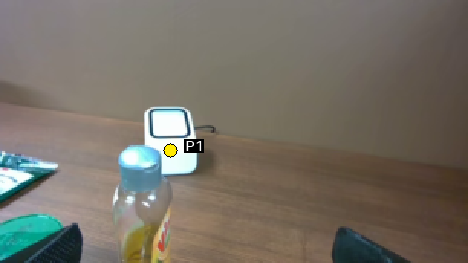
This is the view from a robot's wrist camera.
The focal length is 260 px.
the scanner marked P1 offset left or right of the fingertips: left by 7cm
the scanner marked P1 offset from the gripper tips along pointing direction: 33cm
